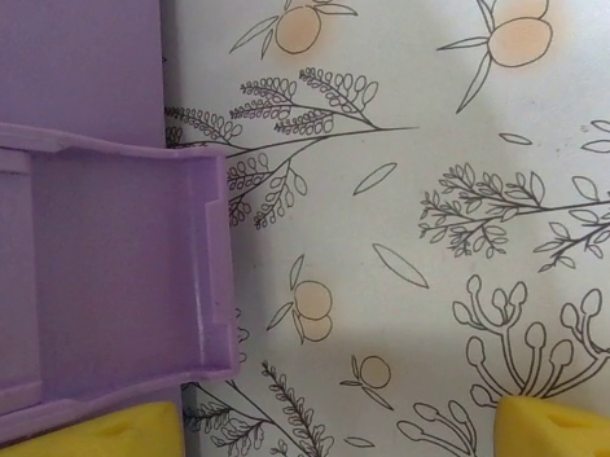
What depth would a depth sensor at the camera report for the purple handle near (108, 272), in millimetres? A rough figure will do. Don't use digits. Ninety-eight millimetres
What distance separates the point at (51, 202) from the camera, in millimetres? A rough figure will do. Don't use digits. Ninety-one millimetres
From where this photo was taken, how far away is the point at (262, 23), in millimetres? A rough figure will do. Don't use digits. One hundred seventeen millimetres
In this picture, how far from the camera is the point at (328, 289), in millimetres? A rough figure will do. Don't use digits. One hundred nine millimetres
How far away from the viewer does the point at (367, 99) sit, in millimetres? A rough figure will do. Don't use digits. One hundred four millimetres
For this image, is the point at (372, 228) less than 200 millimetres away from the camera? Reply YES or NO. YES
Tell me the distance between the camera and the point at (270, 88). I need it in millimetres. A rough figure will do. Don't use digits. One hundred sixteen millimetres
